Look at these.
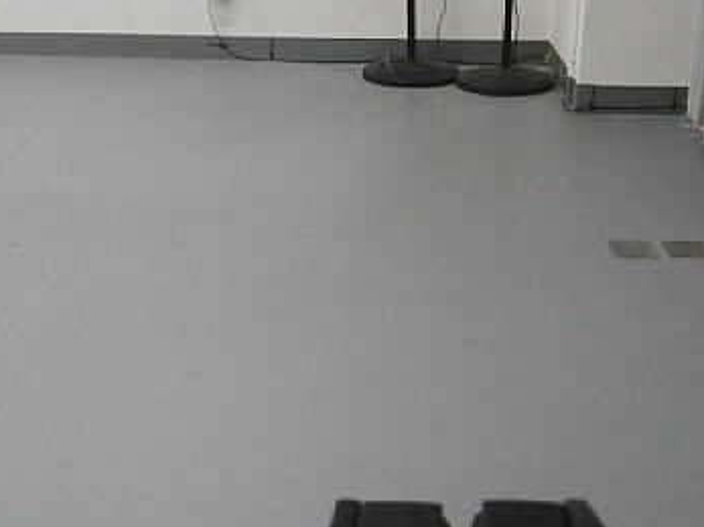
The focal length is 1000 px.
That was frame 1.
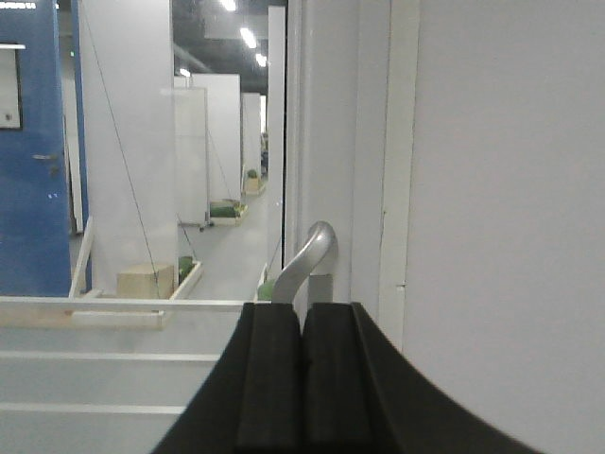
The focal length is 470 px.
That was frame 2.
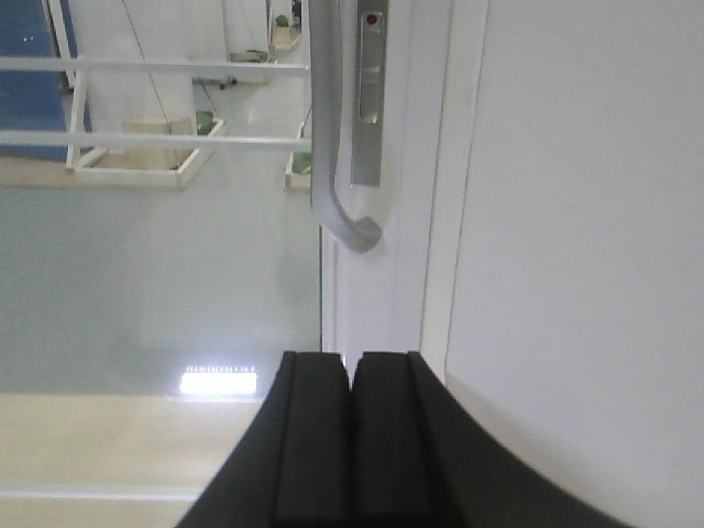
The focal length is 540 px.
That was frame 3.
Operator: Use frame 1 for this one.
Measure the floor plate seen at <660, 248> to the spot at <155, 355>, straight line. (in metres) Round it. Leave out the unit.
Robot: 1.2
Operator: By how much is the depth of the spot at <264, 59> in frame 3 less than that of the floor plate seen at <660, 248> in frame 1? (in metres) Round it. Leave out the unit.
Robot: 2.0
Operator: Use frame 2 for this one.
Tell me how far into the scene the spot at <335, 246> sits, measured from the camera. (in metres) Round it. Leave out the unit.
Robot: 0.5
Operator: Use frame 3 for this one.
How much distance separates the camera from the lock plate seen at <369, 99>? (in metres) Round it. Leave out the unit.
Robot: 0.5
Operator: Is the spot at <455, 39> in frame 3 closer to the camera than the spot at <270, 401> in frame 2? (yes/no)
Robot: No
